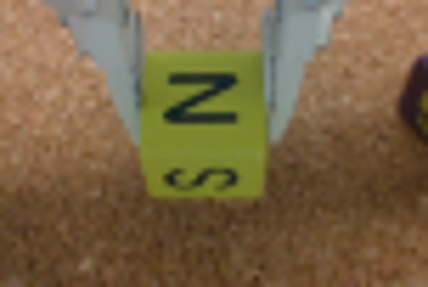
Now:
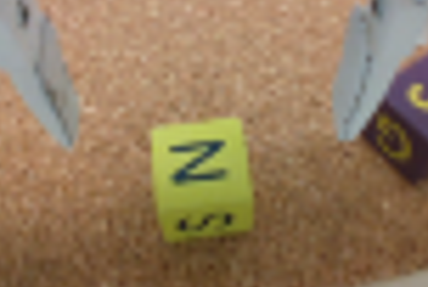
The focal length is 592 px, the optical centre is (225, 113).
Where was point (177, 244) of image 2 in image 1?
[175, 222]
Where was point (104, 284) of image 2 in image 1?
[87, 257]
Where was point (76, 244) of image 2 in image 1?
[61, 210]
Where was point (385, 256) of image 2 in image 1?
[418, 260]
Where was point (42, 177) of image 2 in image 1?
[35, 133]
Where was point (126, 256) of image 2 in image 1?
[116, 229]
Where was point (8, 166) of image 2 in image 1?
[0, 118]
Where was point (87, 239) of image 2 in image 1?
[75, 205]
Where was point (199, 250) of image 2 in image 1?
[199, 230]
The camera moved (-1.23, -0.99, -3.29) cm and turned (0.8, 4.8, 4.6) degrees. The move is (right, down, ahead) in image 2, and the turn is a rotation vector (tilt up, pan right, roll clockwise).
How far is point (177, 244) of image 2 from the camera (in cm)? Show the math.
In image 1: (175, 222)
Lens distortion: small
With the camera's turn undone = (175, 222) rotated by (-0.8, -4.8, -4.6) degrees = (134, 237)
Disparity in x = 134 − 177 = -43 px
Pixels from centre = 134 − 225 = -91 px
Depth = (focal length × move right − pixels from centre × move ahead) ÷ disparity = (592 × (-1.23) − (-91) × (-3.29)) ÷ (-43) = (-728.16 − 299.39) ÷ (-43) = -1027.55 ÷ (-43) = 23.9 cm
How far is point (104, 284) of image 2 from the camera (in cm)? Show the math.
In image 1: (87, 257)
Lens distortion: small
With the camera's turn undone = (87, 257) rotated by (-0.8, -4.8, -4.6) degrees = (46, 282)
Disparity in x = 46 − 104 = -58 px
Pixels from centre = 46 − 225 = -179 px
Depth = (focal length × move right − pixels from centre × move ahead) ÷ disparity = (592 × (-1.23) − (-179) × (-3.29)) ÷ (-58) = (-728.16 − 588.91) ÷ (-58) = -1317.07 ÷ (-58) = 22.7 cm
